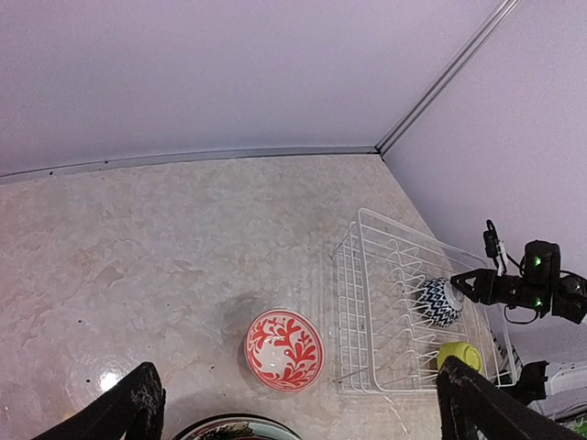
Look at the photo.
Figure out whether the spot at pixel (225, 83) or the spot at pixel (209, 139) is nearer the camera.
spot at pixel (225, 83)

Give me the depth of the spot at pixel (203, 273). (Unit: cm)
46.8

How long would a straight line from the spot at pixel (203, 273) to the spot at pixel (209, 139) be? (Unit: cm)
28.2

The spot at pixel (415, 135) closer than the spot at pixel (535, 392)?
no

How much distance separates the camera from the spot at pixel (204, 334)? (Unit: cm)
41.5

